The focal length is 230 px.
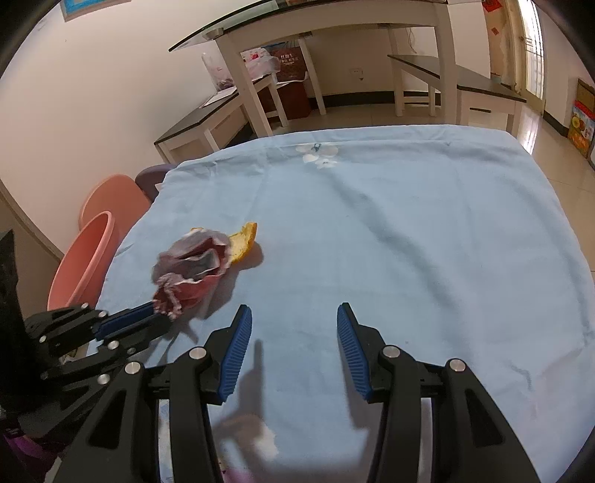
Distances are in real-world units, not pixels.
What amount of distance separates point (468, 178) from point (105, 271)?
44.2cm

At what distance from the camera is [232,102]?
34.66 inches

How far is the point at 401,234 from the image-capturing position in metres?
0.153

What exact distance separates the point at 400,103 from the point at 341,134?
1410mm

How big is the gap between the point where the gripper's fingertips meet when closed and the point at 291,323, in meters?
0.015

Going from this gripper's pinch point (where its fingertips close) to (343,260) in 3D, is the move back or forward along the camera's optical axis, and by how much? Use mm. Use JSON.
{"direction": "forward", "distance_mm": 28}

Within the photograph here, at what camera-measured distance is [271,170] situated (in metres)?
0.248

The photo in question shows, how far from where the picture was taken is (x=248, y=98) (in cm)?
58.1

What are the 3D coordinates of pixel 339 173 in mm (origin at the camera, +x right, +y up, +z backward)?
(42, 76, -211)

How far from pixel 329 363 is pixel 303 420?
37mm

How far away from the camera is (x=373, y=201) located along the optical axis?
0.178 m

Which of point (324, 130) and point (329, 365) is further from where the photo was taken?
point (324, 130)

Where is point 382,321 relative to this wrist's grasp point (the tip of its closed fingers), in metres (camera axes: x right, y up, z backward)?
(0.050, -0.004, 0.005)

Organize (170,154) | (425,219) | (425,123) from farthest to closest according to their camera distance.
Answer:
(425,123), (170,154), (425,219)

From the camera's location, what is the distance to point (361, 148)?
0.719ft

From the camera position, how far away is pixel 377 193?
18.3cm

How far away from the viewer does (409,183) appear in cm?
18.0

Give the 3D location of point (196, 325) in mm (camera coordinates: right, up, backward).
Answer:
(-77, -56, -159)

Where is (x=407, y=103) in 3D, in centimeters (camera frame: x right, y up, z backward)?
(84.0, 112.4, -131.5)

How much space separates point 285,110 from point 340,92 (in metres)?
0.448

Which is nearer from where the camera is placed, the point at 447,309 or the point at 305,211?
the point at 447,309

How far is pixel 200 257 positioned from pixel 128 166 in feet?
3.069

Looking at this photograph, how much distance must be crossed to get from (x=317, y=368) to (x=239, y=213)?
0.164 meters

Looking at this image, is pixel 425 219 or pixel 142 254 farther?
pixel 142 254

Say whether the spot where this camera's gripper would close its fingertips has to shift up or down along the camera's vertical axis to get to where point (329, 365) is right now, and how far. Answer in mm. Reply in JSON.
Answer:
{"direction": "down", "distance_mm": 28}

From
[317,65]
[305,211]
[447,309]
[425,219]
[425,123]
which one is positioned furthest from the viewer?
[317,65]

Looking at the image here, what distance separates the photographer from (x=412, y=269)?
0.447ft
